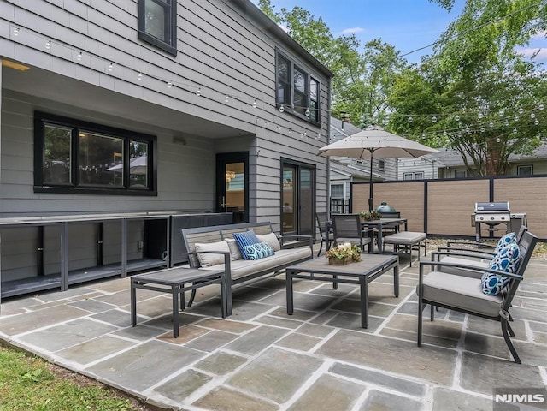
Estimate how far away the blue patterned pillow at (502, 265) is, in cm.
261.5
